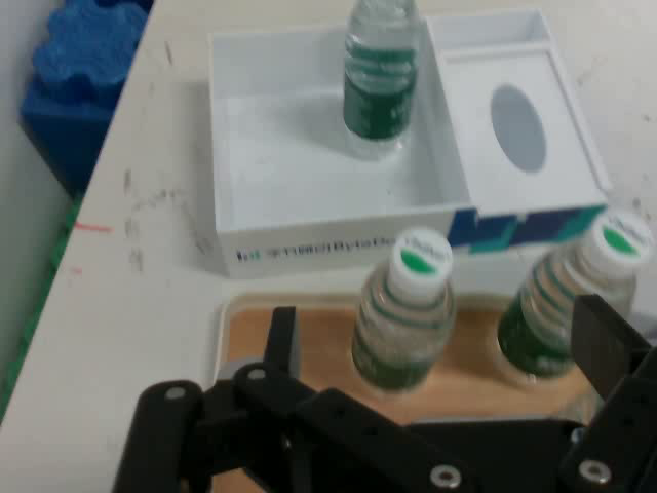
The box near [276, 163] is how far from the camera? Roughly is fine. About 571 mm
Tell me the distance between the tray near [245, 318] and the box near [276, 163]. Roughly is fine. About 154 mm
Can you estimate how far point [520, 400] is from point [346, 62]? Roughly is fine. About 291 mm
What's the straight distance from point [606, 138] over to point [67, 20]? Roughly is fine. About 586 mm
